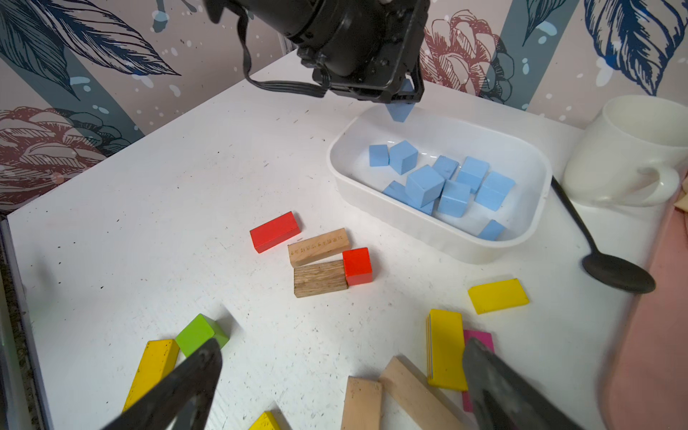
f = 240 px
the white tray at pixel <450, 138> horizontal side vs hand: Right
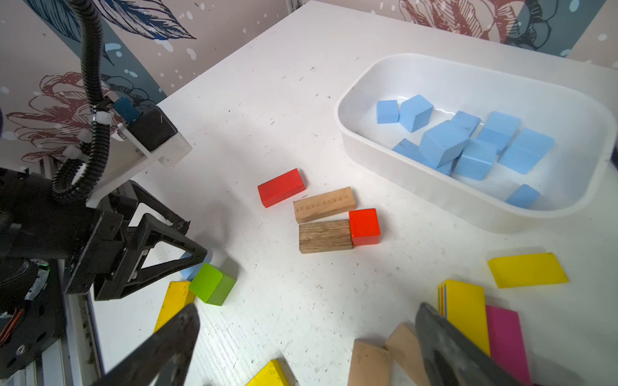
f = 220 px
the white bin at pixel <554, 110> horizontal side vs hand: Right
